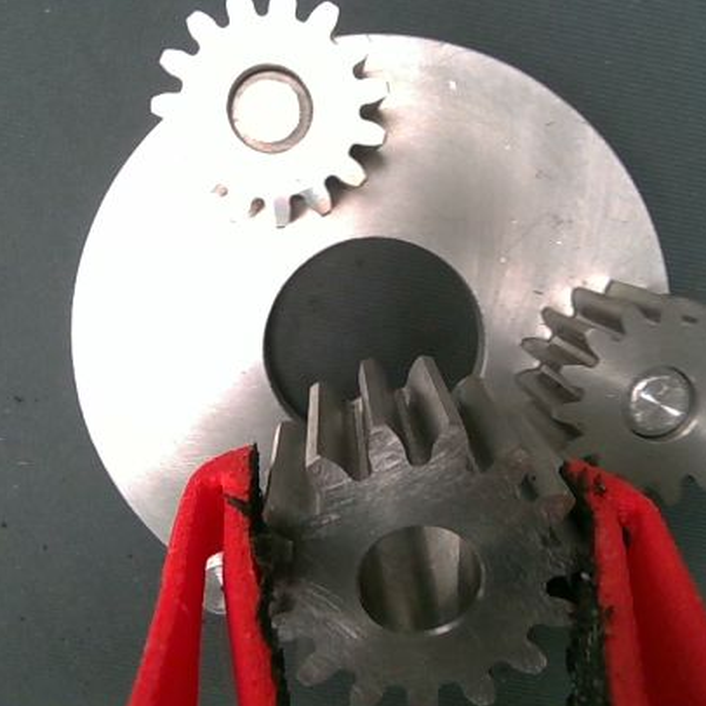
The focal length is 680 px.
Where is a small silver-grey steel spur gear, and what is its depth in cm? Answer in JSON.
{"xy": [414, 512], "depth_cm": 8.0}
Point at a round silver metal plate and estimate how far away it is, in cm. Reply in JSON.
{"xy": [491, 174], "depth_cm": 15.4}
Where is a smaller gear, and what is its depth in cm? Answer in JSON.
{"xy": [270, 99], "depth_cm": 12.3}
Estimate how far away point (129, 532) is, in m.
0.17
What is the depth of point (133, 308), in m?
0.16
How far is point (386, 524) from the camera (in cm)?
8.0
